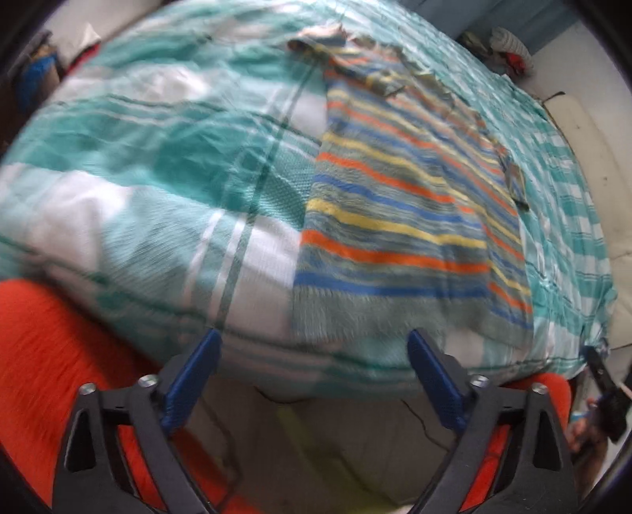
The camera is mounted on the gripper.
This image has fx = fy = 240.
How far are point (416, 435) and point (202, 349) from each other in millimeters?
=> 964 millimeters.
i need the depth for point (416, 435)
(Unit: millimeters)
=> 692 millimeters.
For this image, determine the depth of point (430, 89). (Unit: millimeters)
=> 348 millimeters.
